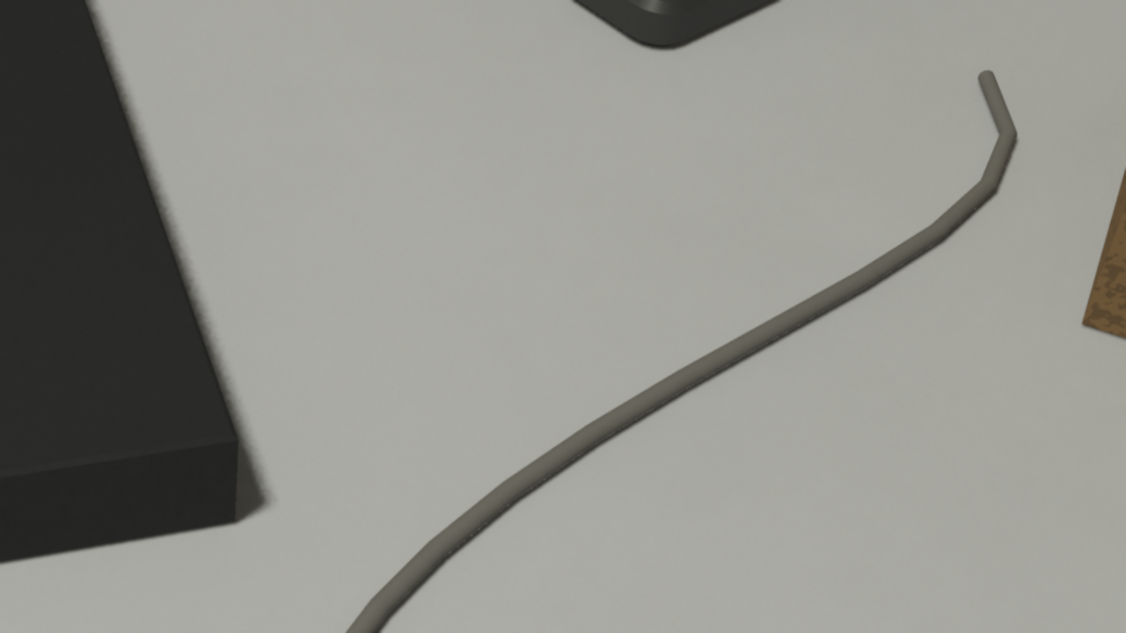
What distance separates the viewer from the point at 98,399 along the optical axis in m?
0.355

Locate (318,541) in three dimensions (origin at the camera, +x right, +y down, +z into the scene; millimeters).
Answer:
(-41, 37, 366)

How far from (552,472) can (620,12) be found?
0.141 meters

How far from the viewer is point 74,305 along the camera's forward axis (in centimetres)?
37.1

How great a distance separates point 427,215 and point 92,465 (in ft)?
0.357

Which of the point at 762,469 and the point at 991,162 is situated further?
the point at 991,162

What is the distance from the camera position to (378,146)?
1.473ft

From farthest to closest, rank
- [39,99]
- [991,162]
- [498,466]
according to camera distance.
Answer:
[991,162], [39,99], [498,466]

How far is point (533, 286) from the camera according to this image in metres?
0.422

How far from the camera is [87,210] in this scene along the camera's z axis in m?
0.390

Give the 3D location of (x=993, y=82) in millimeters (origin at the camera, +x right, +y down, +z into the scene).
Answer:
(95, -52, 488)

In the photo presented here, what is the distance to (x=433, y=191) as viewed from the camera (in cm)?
44.0

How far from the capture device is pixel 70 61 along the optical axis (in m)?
0.422

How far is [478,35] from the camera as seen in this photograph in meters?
0.483

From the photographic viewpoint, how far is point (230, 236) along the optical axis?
1.384 feet

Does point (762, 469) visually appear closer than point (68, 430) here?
No

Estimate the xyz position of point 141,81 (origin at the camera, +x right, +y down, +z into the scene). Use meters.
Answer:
(-0.087, -0.048, 0.455)

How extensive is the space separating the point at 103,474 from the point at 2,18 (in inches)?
4.81

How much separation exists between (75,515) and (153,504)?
1.3cm

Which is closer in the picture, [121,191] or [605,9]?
[121,191]

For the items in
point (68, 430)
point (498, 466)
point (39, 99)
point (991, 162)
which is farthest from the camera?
point (991, 162)

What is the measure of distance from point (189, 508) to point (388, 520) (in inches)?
1.32

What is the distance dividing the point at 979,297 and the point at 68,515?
0.609 feet
